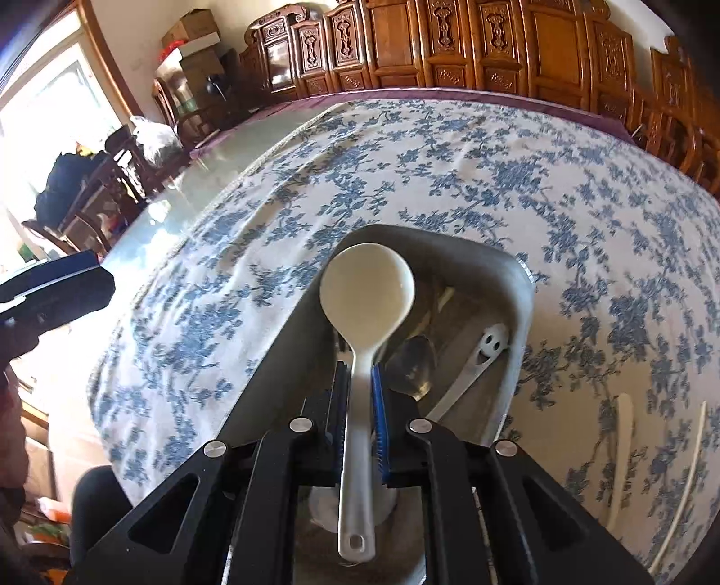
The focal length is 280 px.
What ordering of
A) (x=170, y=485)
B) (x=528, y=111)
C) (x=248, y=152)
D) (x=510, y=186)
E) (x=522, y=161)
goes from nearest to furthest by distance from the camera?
1. (x=170, y=485)
2. (x=510, y=186)
3. (x=522, y=161)
4. (x=528, y=111)
5. (x=248, y=152)

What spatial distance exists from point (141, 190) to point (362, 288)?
165.9cm

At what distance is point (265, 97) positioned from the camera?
131.9cm

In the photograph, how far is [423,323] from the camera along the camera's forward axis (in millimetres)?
189

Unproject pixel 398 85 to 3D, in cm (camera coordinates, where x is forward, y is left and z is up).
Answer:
(96.3, -18.2, 99.4)

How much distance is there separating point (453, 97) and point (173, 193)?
0.957 m

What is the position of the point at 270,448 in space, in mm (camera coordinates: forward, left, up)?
(67, 25, -41)

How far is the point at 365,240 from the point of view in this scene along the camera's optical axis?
180 mm

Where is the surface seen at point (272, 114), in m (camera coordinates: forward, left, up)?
(1.140, 0.447, 0.976)

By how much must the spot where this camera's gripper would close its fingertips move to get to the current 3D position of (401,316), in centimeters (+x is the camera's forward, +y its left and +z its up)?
(2.4, -2.3, 2.9)

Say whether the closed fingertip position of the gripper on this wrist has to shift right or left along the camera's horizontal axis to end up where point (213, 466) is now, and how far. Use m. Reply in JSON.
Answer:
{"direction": "left", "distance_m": 0.041}

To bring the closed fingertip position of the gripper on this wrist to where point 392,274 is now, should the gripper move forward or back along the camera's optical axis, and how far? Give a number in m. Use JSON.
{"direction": "forward", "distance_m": 0.034}

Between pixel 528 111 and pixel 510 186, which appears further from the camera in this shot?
pixel 528 111

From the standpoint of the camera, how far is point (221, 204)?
385 millimetres

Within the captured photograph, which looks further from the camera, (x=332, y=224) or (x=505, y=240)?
(x=332, y=224)

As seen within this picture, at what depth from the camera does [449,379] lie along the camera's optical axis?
0.541 feet

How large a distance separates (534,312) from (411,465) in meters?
0.161

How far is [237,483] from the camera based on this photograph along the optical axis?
63mm

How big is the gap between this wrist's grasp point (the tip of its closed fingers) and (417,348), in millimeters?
45

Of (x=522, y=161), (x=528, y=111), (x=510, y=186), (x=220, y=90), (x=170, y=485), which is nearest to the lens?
(x=170, y=485)

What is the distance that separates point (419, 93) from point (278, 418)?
3.800 ft

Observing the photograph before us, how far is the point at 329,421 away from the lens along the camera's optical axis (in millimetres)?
84

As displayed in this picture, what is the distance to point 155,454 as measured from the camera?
0.575 feet

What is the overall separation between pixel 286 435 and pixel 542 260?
0.746ft

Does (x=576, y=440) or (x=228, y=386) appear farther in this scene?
(x=228, y=386)

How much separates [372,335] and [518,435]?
110mm

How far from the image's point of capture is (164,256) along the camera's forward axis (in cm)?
35.2
